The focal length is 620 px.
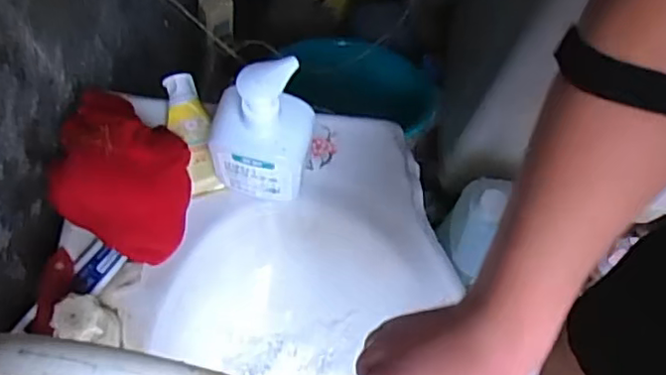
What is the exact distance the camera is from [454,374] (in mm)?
345

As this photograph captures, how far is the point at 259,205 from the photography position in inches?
24.27

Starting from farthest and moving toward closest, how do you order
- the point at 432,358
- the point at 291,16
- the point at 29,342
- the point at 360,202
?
1. the point at 291,16
2. the point at 360,202
3. the point at 432,358
4. the point at 29,342

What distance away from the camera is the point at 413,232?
0.618 meters

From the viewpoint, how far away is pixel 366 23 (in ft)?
5.166

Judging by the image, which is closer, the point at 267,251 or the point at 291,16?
the point at 267,251

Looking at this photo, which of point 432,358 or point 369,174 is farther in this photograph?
point 369,174

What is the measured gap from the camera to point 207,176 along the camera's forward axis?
24.07 inches

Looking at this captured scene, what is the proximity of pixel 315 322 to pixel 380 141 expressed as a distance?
206 millimetres

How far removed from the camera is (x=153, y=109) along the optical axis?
0.636 m

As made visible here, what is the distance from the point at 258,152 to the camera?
50.5 centimetres

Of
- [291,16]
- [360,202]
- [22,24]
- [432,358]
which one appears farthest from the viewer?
[291,16]

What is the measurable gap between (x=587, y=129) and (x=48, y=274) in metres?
0.451

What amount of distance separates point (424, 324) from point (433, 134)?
1.103 meters

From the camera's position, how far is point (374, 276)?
62.9cm

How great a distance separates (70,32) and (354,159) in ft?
0.994

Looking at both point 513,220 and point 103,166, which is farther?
point 103,166

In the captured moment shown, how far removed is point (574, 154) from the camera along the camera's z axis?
0.334 meters

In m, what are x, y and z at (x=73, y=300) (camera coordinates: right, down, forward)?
(-0.208, 0.091, 0.491)

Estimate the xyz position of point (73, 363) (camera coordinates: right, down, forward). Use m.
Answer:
(-0.124, 0.085, 0.293)

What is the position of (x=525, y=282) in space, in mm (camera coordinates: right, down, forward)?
(109, 54, 355)

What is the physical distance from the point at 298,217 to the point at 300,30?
96.6 cm

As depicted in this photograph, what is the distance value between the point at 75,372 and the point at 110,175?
265 millimetres
